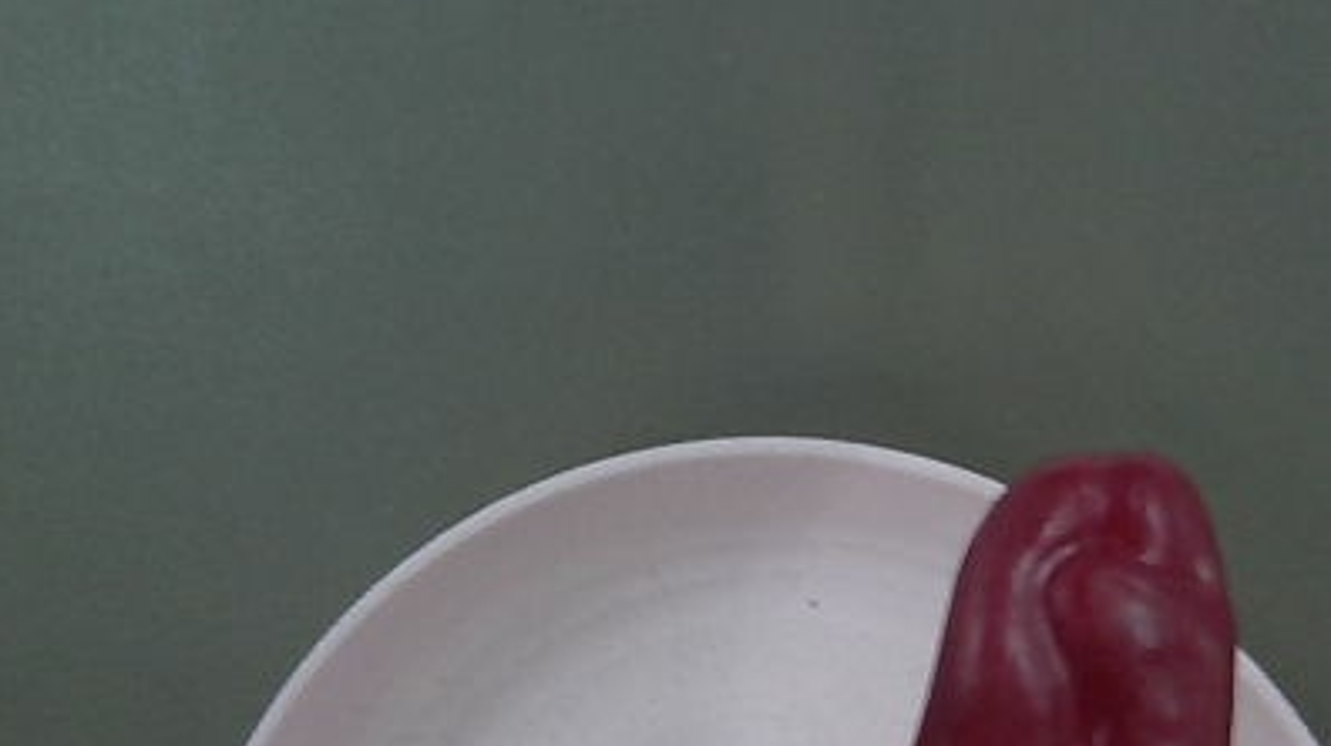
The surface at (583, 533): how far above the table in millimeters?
approx. 23 mm
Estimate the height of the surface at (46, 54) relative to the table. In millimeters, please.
approx. 0 mm
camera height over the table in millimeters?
approx. 271 mm
